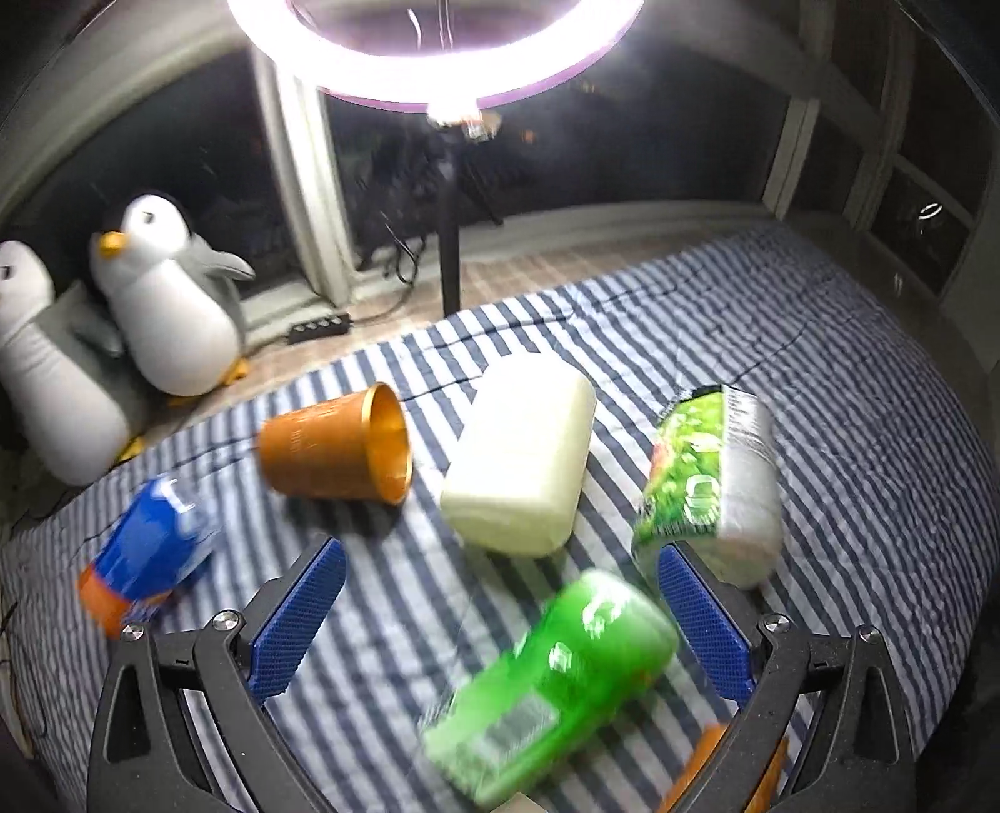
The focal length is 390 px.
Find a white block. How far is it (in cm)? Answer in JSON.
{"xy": [522, 457], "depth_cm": 18.7}
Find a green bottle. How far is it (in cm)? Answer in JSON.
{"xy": [550, 682], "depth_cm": 13.6}
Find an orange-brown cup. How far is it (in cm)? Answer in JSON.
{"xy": [338, 446], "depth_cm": 19.5}
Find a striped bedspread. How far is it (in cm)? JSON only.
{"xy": [719, 351], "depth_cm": 32.7}
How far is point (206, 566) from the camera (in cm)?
20.5
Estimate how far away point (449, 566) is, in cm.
22.0
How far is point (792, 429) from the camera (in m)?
0.277
